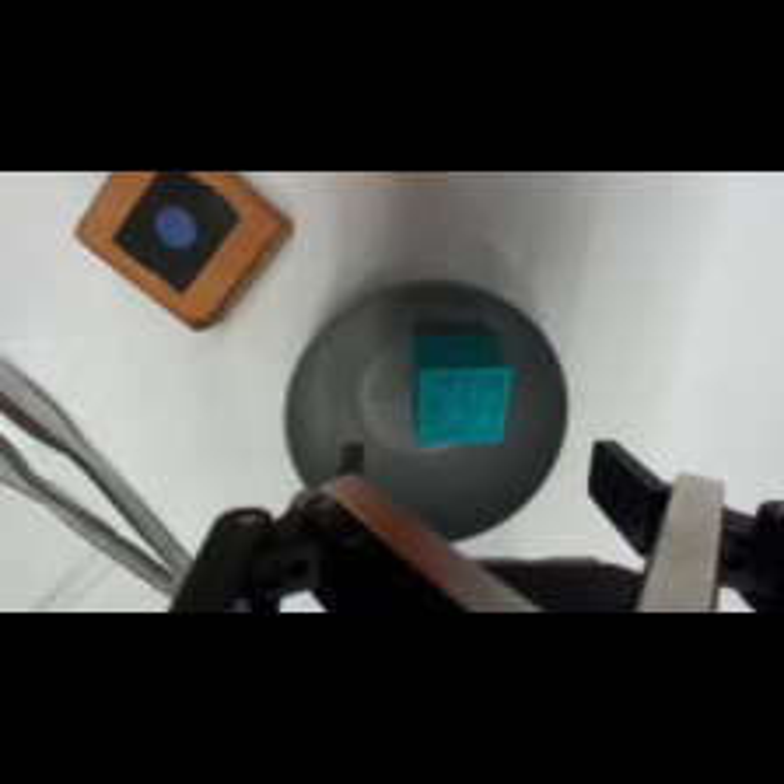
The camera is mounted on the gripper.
Check whether the blue cube measures more than 1 inch from side to side.
(1) No (2) Yes
(2)
For this photo, is the blue cube or the grey bowl closer to the camera?
(1) the blue cube (2) the grey bowl
(1)
How far off is the grey bowl at pixel 351,386 from the brown block at pixel 127,201?
(1) 3.1 inches (2) 1.4 inches (3) 6.8 inches (4) 0.7 inches
(3)
